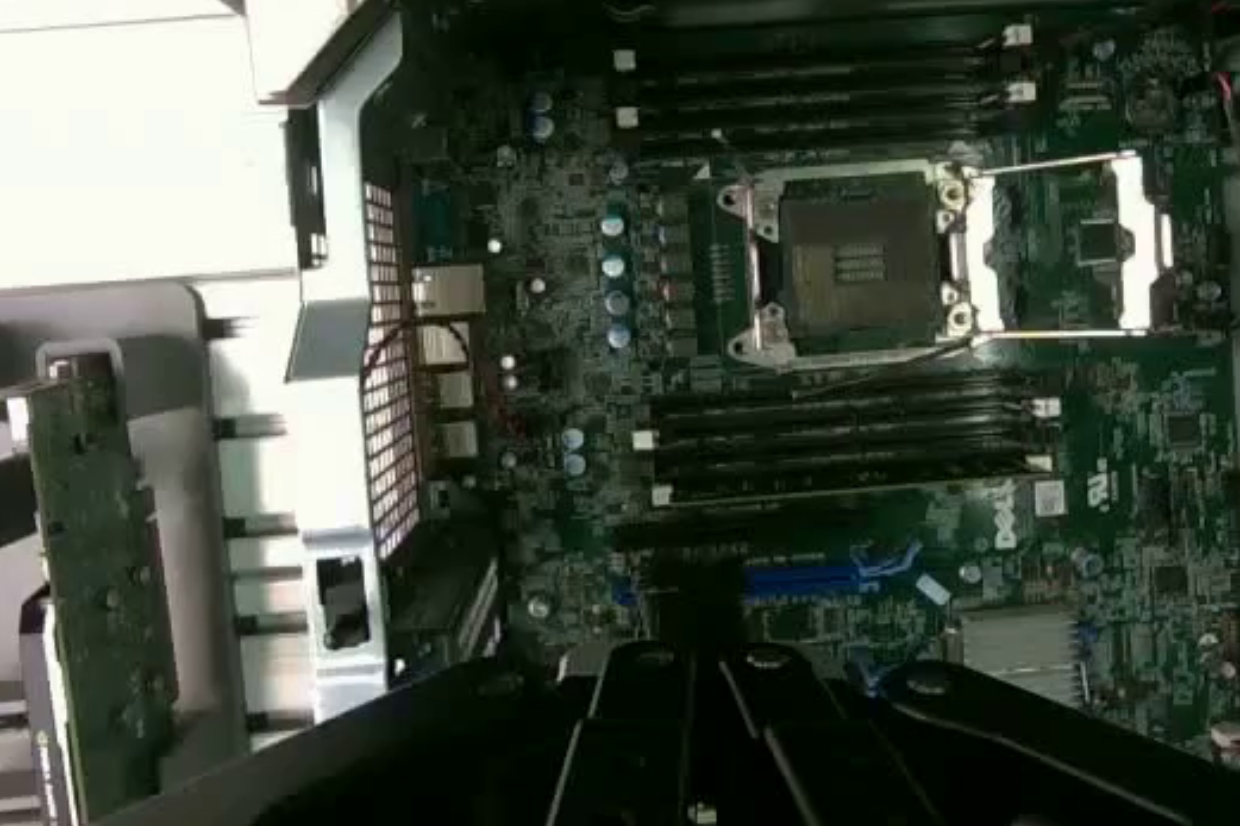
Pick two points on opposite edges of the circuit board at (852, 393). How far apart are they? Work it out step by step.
Real span ≈ 28.8 cm
Edges: (475, 407), (1229, 380)
Apparent span = sqrt((1229 - 475)^2 + (407 - 380)^2) = 754 px
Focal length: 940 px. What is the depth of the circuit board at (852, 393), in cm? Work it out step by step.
Depth = focal length * real span / apparent span = 940 * 28.8 / 754 = 35.9 cm
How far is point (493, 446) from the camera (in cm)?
35.0
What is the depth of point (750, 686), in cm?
10.5
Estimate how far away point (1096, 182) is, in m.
0.354
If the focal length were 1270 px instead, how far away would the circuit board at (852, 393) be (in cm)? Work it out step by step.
Depth = focal length * real span / apparent span = 1270 * 28.8 / 754 = 48.5 cm
